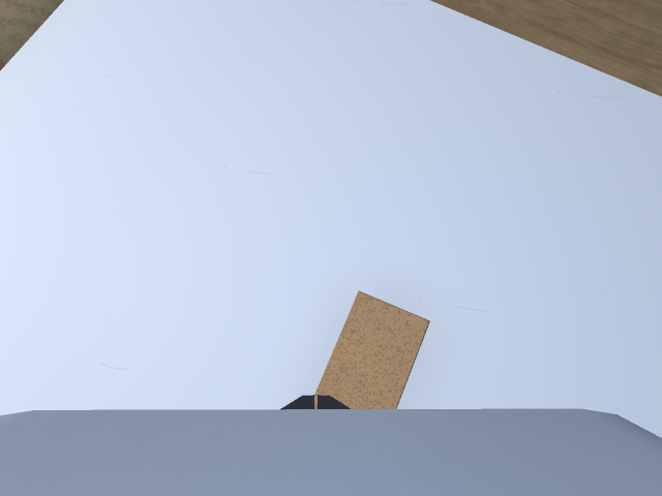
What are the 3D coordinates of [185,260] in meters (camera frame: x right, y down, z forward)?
(-0.122, 0.011, 0.296)

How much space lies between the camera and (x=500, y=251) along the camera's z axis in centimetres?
25.9

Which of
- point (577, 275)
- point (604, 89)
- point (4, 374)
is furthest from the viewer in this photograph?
point (4, 374)

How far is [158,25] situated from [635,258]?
0.472 metres

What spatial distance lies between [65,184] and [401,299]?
1.075 ft

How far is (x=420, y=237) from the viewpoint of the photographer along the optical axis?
0.889ft

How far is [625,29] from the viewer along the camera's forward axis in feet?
4.224

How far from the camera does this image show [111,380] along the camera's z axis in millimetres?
281

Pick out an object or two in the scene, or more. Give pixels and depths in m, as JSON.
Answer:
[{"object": "box", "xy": [372, 355], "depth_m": 0.219}]

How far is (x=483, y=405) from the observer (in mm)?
238

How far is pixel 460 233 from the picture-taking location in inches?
10.51

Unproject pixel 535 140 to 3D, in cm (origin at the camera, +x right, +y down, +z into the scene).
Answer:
(16.0, -8.5, 27.5)

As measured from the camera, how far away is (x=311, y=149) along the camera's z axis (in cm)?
30.3

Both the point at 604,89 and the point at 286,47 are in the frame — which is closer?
the point at 604,89

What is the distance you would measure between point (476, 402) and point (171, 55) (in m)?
0.410

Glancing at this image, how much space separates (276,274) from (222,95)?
0.181m

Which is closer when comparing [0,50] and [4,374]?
[4,374]

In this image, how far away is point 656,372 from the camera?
22.7 centimetres
